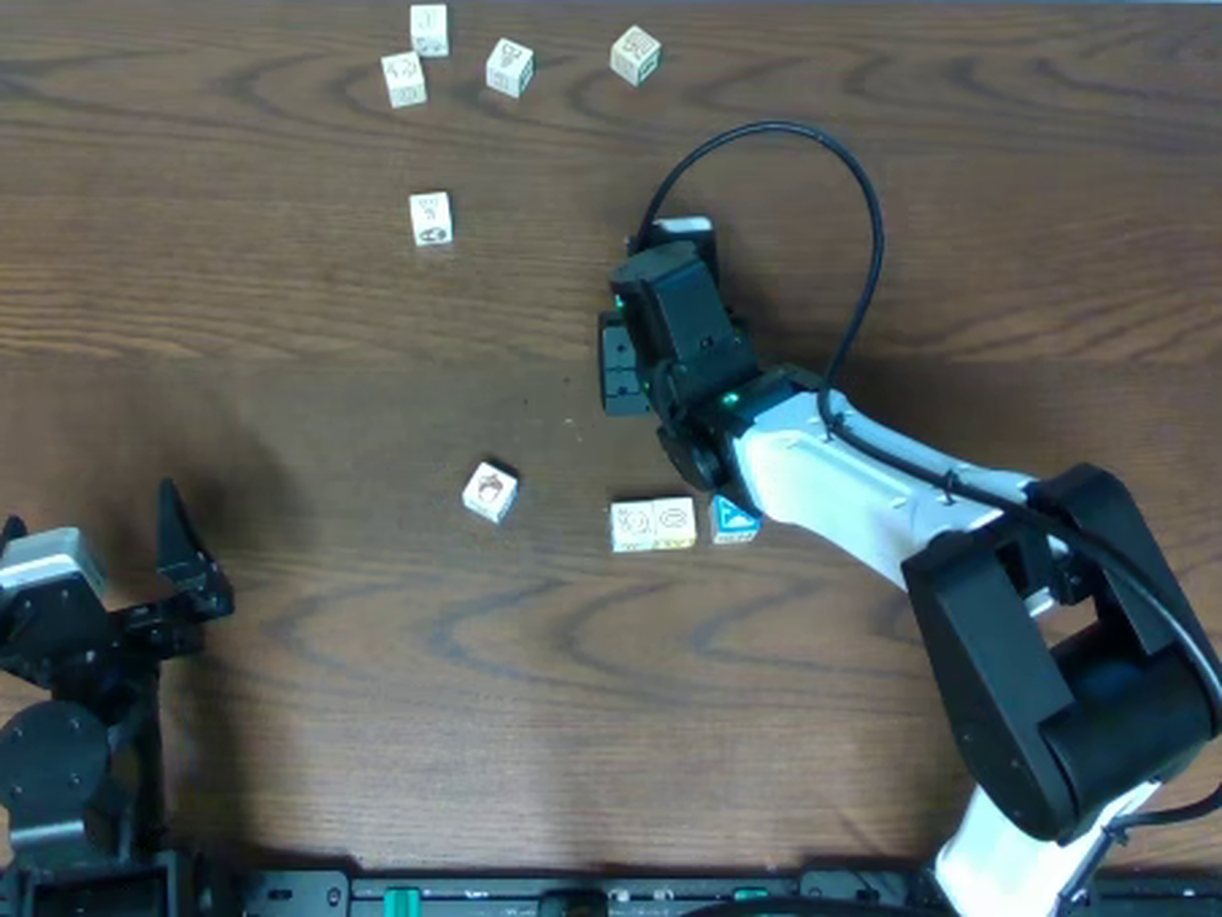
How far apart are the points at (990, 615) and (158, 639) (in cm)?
45.6
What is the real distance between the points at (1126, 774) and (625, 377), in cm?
44.1
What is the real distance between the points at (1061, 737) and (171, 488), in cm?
50.0
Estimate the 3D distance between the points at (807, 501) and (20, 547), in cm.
46.7
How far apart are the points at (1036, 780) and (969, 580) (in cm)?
8.0
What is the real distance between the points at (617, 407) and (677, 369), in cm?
14.4
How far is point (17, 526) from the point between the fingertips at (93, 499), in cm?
4.8
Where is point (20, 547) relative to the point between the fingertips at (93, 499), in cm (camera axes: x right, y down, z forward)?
-4.3, 2.9, -0.3
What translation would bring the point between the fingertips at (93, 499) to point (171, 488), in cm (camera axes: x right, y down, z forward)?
5.2, -0.7, -1.4
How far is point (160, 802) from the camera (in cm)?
67.1
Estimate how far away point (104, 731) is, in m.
0.59
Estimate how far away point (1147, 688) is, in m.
0.48
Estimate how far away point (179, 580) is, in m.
0.71
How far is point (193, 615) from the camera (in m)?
0.74
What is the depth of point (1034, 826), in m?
0.50
